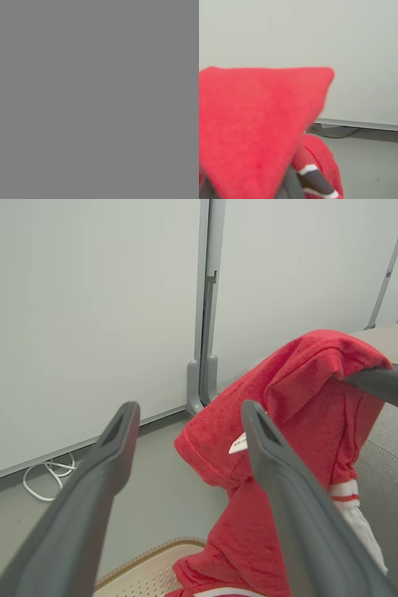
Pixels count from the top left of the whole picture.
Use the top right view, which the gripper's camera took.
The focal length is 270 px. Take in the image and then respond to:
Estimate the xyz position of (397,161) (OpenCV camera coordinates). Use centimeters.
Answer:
(26.5, 17.0, 76.6)

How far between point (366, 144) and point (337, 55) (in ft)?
0.97

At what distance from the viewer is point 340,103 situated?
2.474 feet

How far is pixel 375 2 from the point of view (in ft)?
1.96

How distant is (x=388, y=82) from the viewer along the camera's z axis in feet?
2.29

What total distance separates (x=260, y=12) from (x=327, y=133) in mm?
420

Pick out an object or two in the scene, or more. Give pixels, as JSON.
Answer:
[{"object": "red clothing", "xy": [244, 125]}]

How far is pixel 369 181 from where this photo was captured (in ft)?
2.32

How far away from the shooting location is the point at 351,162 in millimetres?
759

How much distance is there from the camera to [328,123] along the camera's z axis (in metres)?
0.80

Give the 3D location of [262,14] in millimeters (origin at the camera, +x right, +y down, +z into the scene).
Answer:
(-87, -204, 639)

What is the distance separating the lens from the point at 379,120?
2.526ft

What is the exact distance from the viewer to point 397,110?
0.74 meters

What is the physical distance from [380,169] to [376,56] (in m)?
0.30
